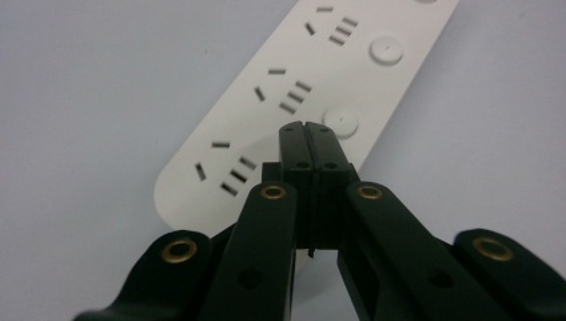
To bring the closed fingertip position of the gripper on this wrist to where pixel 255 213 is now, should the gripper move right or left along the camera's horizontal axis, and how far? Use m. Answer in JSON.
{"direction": "left", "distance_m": 0.016}

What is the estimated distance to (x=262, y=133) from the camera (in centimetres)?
12.2

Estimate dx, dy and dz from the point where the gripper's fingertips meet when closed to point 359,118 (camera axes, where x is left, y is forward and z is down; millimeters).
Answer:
(-22, 11, -20)

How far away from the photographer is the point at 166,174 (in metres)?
0.118

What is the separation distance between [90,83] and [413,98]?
187 mm

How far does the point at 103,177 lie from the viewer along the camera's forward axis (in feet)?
0.499

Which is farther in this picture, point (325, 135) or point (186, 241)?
point (325, 135)

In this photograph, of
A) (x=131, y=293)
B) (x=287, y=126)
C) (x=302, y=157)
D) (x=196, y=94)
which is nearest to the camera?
(x=131, y=293)

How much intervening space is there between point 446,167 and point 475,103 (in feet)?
0.138

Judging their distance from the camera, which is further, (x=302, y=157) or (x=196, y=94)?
(x=196, y=94)

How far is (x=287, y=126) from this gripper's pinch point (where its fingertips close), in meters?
0.018

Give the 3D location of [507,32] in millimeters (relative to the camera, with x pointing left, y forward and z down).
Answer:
(-131, 168, -75)

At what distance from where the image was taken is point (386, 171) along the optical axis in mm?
145

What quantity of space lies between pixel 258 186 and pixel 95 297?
11.3 centimetres

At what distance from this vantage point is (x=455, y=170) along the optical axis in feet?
0.467

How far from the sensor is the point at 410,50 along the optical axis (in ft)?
0.434

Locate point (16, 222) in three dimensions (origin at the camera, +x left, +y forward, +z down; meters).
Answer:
(0.136, 0.147, 0.032)

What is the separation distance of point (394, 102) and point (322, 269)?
8.0cm

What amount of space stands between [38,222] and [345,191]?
0.521ft

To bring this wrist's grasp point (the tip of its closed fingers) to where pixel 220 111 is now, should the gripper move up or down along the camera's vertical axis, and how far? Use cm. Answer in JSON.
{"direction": "up", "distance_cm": 2.3}

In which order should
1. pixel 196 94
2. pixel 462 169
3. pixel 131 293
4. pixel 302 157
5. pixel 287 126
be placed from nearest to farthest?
pixel 131 293 < pixel 302 157 < pixel 287 126 < pixel 462 169 < pixel 196 94

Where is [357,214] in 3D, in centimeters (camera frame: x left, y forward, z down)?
(-1.8, 7.0, 1.3)

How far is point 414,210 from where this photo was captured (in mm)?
137

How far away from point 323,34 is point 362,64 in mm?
24

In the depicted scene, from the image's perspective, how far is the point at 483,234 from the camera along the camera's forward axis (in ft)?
0.210

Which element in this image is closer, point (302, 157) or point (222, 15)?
point (302, 157)

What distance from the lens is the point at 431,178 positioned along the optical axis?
14.2 centimetres
